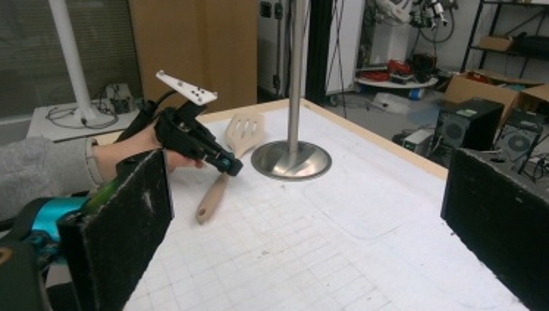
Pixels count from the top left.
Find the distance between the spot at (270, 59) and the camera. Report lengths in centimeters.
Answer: Maybe 271.5 centimeters.
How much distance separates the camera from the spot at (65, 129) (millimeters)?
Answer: 2111 millimeters or so.
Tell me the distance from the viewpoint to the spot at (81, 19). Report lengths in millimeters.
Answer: I'd estimate 2316 millimeters.
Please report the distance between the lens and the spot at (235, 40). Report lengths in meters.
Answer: 2.109 meters, roughly.
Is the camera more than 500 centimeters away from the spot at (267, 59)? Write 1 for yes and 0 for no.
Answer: 0
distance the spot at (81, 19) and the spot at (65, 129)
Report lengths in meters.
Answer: It's about 0.857 meters.
